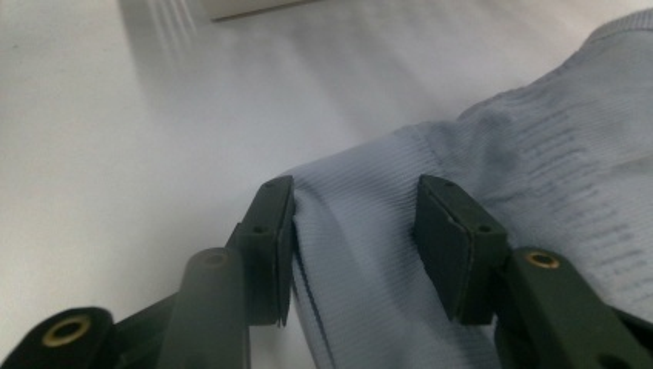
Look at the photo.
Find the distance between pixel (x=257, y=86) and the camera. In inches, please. It's 6 inches away.
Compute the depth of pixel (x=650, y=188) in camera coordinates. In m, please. 0.07 metres or so.
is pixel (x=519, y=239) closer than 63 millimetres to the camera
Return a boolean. False
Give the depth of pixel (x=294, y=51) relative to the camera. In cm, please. 16 centimetres or so.
